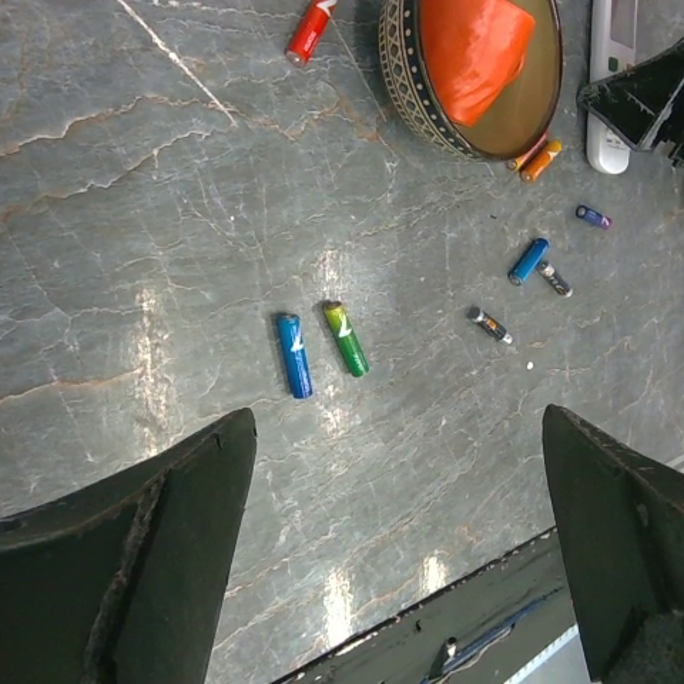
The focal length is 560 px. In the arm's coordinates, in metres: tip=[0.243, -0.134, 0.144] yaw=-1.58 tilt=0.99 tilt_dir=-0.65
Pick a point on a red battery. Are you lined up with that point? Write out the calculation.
Red battery: at (315, 27)
Where the gripper would land if lowered straight down: (193, 356)
Error right in the image ≈ 0.060 m
Error up in the image ≈ 0.150 m
Image right, in the arm's axes = (cos(yaw), sin(yaw)) = (cos(-1.58), sin(-1.58)) = (-0.009, -1.000)
Image up, in the arm's axes = (-sin(yaw), cos(yaw)) = (1.000, -0.009)
Move = error right × image right + error up × image up = 0.060 × (-0.009, -1.000) + 0.150 × (1.000, -0.009) = (0.149, -0.061) m
New position = tip + move = (0.243, -0.134) + (0.149, -0.061) = (0.392, -0.195) m
Distance to move = √(0.149² + (-0.061)²) = 0.161 m
Lined up (within 0.02 m)? 0.161 ≥ 0.02, so no
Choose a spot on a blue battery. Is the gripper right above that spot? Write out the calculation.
Blue battery: at (287, 324)
Where the gripper would land if lowered straight down: (193, 356)
Error right in the image ≈ 0.044 m
Error up in the image ≈ 0.011 m
Image right, in the arm's axes = (cos(yaw), sin(yaw)) = (cos(-1.58), sin(-1.58)) = (-0.009, -1.000)
Image up, in the arm's axes = (-sin(yaw), cos(yaw)) = (1.000, -0.009)
Move = error right × image right + error up × image up = 0.044 × (-0.009, -1.000) + 0.011 × (1.000, -0.009) = (0.011, -0.044) m
New position = tip + move = (0.243, -0.134) + (0.011, -0.044) = (0.254, -0.178) m
Distance to move = √(0.011² + (-0.044)²) = 0.045 m
Lined up (within 0.02 m)? 0.045 ≥ 0.02, so no
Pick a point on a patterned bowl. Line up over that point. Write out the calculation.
Patterned bowl: at (515, 121)
Where the gripper would land if lowered straight down: (193, 356)
Error right in the image ≈ 0.168 m
Error up in the image ≈ 0.119 m
Image right, in the arm's axes = (cos(yaw), sin(yaw)) = (cos(-1.58), sin(-1.58)) = (-0.009, -1.000)
Image up, in the arm's axes = (-sin(yaw), cos(yaw)) = (1.000, -0.009)
Move = error right × image right + error up × image up = 0.168 × (-0.009, -1.000) + 0.119 × (1.000, -0.009) = (0.117, -0.169) m
New position = tip + move = (0.243, -0.134) + (0.117, -0.169) = (0.360, -0.303) m
Distance to move = √(0.117² + (-0.169)²) = 0.206 m
Lined up already (within 0.02 m)? 0.206 ≥ 0.02, so no
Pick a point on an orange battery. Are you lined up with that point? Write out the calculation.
Orange battery: at (533, 170)
Where the gripper would land if lowered straight down: (193, 356)
Error right in the image ≈ 0.239 m
Error up in the image ≈ 0.104 m
Image right, in the arm's axes = (cos(yaw), sin(yaw)) = (cos(-1.58), sin(-1.58)) = (-0.009, -1.000)
Image up, in the arm's axes = (-sin(yaw), cos(yaw)) = (1.000, -0.009)
Move = error right × image right + error up × image up = 0.239 × (-0.009, -1.000) + 0.104 × (1.000, -0.009) = (0.102, -0.240) m
New position = tip + move = (0.243, -0.134) + (0.102, -0.240) = (0.345, -0.374) m
Distance to move = √(0.102² + (-0.240)²) = 0.261 m
Lined up (within 0.02 m)? 0.261 ≥ 0.02, so no
